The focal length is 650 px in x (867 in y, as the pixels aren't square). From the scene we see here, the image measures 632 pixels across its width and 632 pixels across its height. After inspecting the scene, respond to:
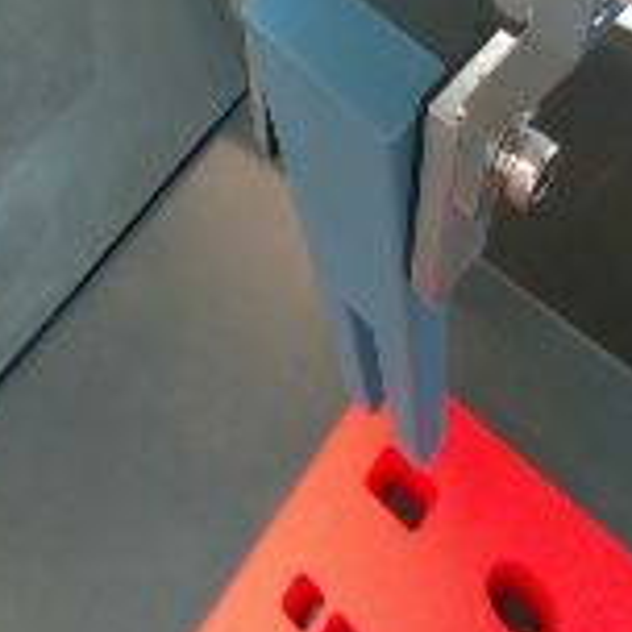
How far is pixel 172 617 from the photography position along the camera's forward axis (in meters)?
0.395

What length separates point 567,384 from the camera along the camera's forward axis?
41.7cm

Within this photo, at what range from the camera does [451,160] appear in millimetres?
107

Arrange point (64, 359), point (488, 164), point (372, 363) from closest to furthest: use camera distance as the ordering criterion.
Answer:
point (488, 164) < point (372, 363) < point (64, 359)

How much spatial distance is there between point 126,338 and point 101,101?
147 mm

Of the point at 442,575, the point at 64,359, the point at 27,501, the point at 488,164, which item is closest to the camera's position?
the point at 488,164

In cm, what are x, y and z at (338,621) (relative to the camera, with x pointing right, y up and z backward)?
(1.2, -12.1, -34.0)

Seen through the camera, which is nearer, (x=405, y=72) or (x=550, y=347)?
(x=405, y=72)

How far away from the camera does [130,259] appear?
0.512m

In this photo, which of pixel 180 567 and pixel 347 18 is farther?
pixel 180 567

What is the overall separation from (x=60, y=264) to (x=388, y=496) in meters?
0.285

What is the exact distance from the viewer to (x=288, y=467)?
0.423 m

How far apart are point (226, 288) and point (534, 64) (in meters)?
0.399

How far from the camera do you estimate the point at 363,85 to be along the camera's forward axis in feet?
0.370

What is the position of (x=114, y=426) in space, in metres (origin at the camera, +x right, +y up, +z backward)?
(-0.140, -0.058, -0.454)

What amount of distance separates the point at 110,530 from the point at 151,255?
6.48 inches

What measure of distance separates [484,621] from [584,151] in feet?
0.673

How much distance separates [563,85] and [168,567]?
1.053ft

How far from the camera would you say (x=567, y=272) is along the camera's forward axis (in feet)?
1.363

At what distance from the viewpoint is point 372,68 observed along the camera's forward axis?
4.46 inches

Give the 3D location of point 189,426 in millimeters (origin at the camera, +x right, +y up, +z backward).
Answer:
(-86, -57, -446)

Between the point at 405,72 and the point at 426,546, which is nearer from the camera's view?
the point at 405,72

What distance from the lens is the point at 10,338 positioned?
484 millimetres
